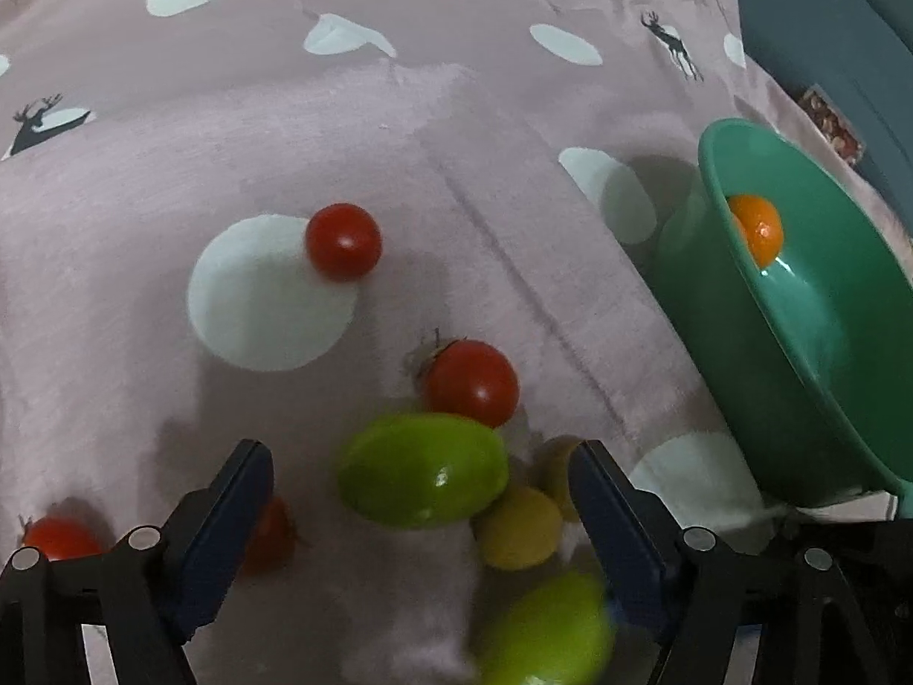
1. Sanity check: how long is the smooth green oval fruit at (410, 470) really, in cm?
4.9 cm
